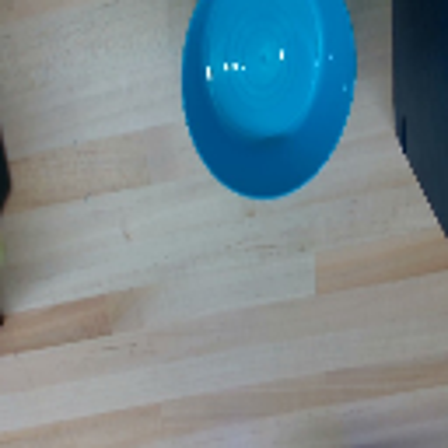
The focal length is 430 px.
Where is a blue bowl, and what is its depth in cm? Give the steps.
Location: (271, 92)
Opposite edges: (183, 99), (351, 99)
Apparent size = 351 - 183 = 168 px
Real size ≈ 11.2 cm
Depth = focal length * real size / apparent size = 430 * 11.2 / 168 = 28.7 cm
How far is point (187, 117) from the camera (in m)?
0.29
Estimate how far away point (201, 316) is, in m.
0.38
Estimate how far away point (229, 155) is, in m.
0.31
